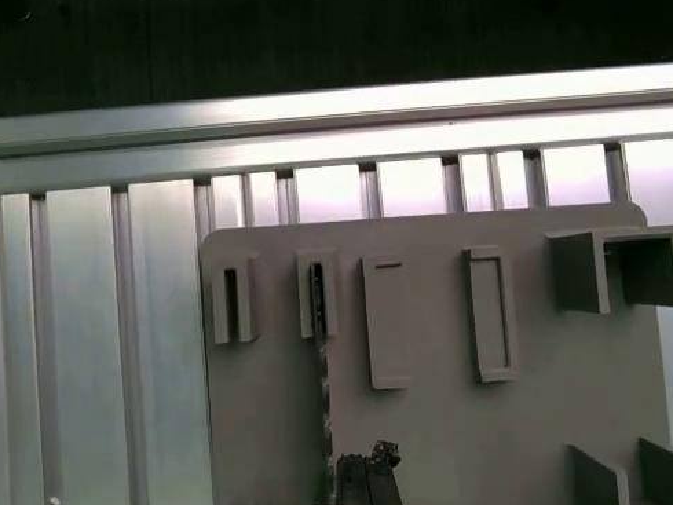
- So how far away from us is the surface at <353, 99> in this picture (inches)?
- Close to 10.2 inches.
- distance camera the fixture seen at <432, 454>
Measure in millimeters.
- 249 millimeters, roughly.
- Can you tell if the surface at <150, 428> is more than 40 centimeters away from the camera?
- no
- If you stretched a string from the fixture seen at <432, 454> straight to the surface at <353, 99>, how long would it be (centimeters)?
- That's roughly 16.8 centimeters.
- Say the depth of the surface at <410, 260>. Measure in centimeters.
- That's 25.2 centimeters.
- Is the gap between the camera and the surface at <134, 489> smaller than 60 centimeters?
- yes
